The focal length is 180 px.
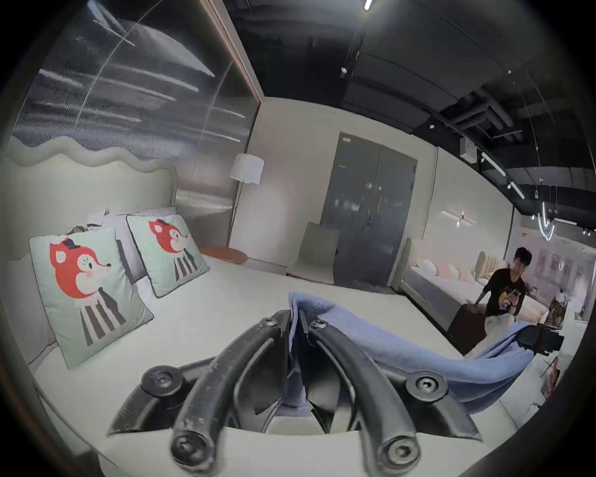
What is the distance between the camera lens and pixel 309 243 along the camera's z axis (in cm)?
187.5

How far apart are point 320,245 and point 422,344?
1.37m

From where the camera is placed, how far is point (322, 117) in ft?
7.83

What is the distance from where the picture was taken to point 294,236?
270.8cm

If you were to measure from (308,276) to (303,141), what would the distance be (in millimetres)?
2068

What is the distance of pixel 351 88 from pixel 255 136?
1.62 m

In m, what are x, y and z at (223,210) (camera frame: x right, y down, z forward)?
(-1.029, -0.381, 2.282)

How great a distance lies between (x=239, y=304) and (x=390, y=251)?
106.04 inches

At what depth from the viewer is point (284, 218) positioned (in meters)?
2.66

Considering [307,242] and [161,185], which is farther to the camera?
[307,242]

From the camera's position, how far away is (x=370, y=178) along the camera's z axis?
253.1 centimetres

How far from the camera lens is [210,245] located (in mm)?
2075

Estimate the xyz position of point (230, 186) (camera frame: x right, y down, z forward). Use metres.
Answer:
(-0.962, -0.729, 2.313)

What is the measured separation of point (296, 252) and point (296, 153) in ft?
5.08

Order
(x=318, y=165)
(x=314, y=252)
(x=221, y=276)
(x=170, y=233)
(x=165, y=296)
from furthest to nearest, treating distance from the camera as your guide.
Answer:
(x=318, y=165) > (x=314, y=252) > (x=221, y=276) > (x=170, y=233) > (x=165, y=296)

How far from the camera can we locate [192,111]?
3.509ft

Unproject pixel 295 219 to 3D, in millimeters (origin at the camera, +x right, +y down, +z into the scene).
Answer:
(-53, -291, 2663)

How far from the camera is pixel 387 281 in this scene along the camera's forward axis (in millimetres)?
2818

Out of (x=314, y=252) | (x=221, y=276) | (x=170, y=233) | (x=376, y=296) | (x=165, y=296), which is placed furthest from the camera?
(x=314, y=252)

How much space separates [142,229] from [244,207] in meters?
2.08

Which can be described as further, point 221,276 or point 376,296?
point 376,296

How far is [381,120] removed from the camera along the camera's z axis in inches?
91.01
